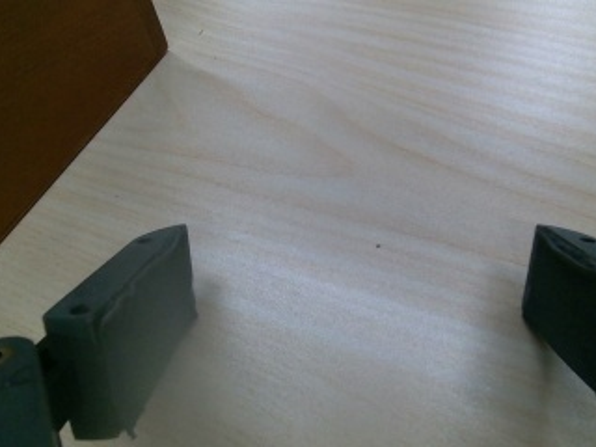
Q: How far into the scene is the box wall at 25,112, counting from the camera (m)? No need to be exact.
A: 0.12 m
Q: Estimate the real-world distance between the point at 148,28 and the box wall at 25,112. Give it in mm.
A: 50 mm
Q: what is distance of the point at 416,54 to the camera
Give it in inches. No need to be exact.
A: 6 in
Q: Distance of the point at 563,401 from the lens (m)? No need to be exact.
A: 0.09 m
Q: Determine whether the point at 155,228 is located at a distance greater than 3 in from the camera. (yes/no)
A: yes
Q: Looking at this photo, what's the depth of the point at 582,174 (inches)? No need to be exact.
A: 5 in
